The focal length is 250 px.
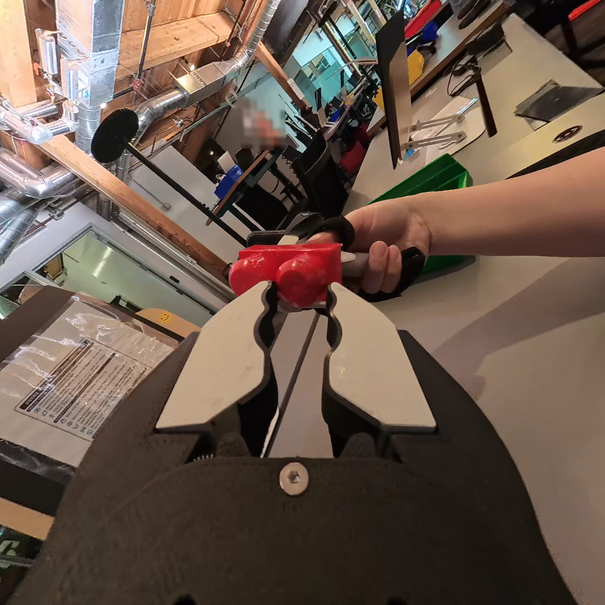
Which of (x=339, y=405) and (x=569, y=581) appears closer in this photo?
(x=339, y=405)

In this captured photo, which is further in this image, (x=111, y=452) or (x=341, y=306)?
(x=341, y=306)

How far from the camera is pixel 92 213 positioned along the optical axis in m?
3.58

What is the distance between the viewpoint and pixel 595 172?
8.26 inches

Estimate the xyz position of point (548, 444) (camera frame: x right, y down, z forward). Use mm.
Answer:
(215, 124, 222)

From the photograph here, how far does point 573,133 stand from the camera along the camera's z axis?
41.9 centimetres

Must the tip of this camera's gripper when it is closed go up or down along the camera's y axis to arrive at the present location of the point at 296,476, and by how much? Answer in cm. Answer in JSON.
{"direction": "down", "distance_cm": 4.4}

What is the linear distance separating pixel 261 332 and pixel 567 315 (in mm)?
345

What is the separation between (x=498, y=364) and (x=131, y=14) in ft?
17.14

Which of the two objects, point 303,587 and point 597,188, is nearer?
point 303,587

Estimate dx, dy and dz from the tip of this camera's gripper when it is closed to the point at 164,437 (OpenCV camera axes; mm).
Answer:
(-32, 40, -84)

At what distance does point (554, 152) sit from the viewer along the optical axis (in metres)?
0.40

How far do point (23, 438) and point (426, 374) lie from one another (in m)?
0.53

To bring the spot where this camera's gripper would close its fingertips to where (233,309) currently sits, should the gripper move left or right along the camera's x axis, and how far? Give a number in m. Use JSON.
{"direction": "left", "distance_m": 0.027}

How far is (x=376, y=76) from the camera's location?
4.94m

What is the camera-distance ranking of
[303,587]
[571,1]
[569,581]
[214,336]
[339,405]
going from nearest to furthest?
1. [303,587]
2. [339,405]
3. [214,336]
4. [569,581]
5. [571,1]

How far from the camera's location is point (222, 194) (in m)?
2.44

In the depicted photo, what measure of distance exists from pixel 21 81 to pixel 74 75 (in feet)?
1.52

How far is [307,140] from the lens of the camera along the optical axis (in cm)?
445.2

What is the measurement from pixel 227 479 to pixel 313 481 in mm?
17

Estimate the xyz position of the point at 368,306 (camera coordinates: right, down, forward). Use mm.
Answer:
(28, 2, 108)

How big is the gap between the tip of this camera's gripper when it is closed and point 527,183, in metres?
0.24

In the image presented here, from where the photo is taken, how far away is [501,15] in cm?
115.0

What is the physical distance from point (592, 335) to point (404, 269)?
0.662 feet

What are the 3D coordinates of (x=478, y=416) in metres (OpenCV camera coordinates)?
(0.046, 0.029, 0.066)

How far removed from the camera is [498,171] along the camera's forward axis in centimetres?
50.6

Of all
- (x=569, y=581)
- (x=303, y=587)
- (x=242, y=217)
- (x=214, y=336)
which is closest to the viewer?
(x=303, y=587)
